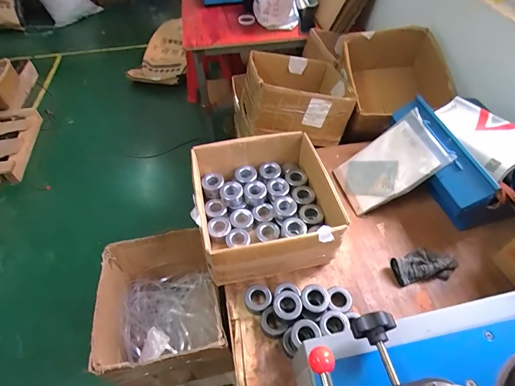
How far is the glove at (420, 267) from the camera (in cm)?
78.4
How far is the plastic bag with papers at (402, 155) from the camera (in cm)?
88.8
